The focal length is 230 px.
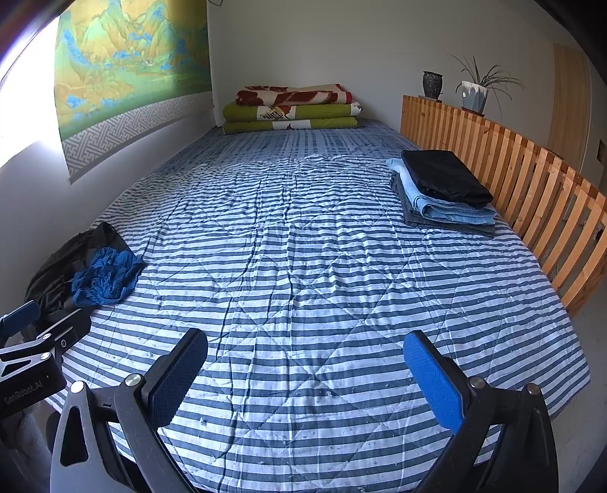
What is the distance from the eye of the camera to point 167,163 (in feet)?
3.326

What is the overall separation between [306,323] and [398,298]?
149 mm

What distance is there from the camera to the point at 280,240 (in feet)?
1.508

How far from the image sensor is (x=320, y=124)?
1266mm

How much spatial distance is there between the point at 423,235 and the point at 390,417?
0.373 meters

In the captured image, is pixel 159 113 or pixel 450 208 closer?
pixel 450 208

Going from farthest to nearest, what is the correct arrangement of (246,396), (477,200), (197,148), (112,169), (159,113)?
(197,148), (159,113), (112,169), (477,200), (246,396)

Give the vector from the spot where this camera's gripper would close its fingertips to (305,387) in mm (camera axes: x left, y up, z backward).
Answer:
(-1, -113, -126)

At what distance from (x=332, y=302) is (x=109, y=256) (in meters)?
0.508

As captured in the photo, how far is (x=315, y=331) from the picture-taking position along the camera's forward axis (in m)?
0.313

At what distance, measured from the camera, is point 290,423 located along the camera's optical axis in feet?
0.728

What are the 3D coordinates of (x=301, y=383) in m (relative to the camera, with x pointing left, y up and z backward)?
(0.003, -0.147, -0.259)

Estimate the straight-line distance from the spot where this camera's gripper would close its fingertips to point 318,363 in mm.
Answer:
176

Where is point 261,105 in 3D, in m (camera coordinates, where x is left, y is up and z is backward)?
(0.267, 0.985, -1.203)

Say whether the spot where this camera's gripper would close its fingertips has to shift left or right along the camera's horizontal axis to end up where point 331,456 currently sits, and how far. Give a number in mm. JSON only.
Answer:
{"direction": "right", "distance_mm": 28}

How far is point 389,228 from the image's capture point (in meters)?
0.473

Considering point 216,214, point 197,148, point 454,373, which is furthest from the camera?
point 197,148

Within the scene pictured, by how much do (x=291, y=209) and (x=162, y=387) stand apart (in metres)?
0.506

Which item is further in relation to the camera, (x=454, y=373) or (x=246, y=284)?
(x=246, y=284)

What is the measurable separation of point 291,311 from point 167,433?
10.01 inches

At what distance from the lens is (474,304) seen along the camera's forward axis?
0.319 m

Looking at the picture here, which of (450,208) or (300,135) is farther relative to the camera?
(300,135)

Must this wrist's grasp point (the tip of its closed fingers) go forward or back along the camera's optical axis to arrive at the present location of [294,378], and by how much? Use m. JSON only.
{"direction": "forward", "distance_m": 0.136}

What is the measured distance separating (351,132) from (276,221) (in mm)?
1021

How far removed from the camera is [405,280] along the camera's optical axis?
1.216 ft

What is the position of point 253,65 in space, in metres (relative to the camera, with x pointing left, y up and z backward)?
(0.393, 1.540, -1.306)

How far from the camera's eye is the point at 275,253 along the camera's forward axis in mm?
434
